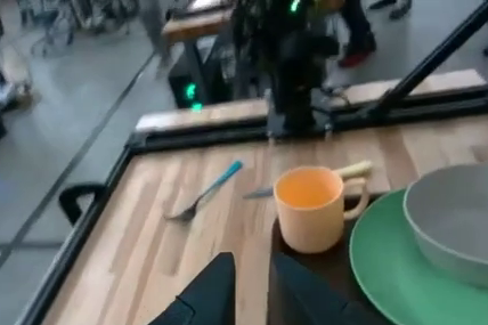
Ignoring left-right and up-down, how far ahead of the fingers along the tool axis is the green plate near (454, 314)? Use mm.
233 millimetres
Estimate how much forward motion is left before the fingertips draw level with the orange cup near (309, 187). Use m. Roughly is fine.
0.39 metres
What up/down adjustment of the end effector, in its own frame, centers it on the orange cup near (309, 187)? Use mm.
Down: 90 millimetres
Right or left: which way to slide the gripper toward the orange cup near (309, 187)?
Right
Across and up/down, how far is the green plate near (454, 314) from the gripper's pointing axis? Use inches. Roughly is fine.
Right: 9 inches, down: 7 inches
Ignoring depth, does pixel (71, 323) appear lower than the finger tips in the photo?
Yes
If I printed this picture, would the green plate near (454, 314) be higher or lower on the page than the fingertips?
Lower
